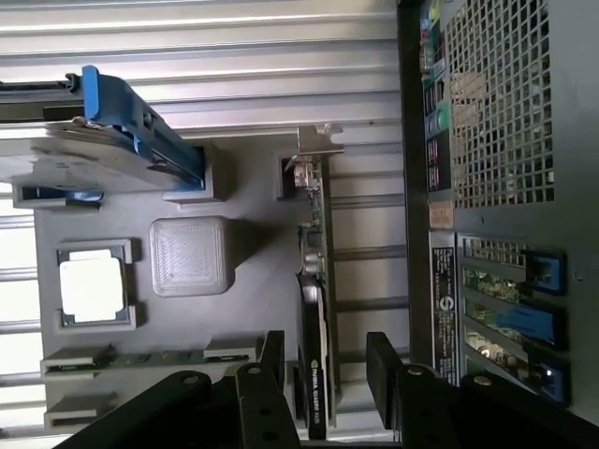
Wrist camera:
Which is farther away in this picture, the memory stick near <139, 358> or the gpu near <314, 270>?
The memory stick
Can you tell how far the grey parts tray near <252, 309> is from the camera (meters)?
0.270 meters
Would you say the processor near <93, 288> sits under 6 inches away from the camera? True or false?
False
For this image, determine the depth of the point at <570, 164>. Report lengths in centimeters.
12.7 centimeters
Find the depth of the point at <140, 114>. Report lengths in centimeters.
13.8 centimeters
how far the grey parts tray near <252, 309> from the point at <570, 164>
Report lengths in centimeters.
20.9 centimeters
